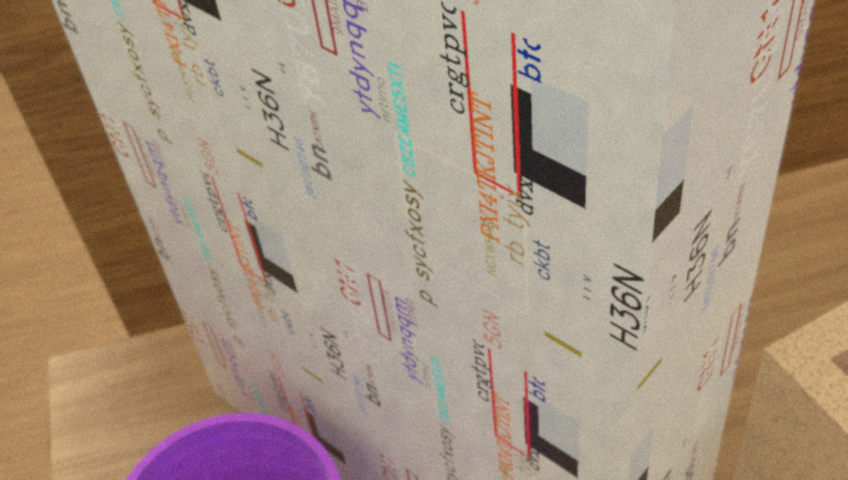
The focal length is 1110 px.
How far does point 271,3 sit from point 783,397 in cm? Return JSON.
Answer: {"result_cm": 18}
How far does point 826,412 sit from point 368,305 in cm? Return JSON.
Answer: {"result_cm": 13}
How far does point 587,427 sit from point 668,238 in cm? Return JSON.
Answer: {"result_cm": 7}
Compared with point 783,397, is point 668,238 farther from the camera? Return JSON.
Answer: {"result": false}
Which lies at a shorter distance from the camera: point 213,287 or point 368,305? Return JSON.
Answer: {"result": "point 368,305"}
From where this photo was taken, how far away is point 271,3 in cm? Return JSON.
Answer: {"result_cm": 23}
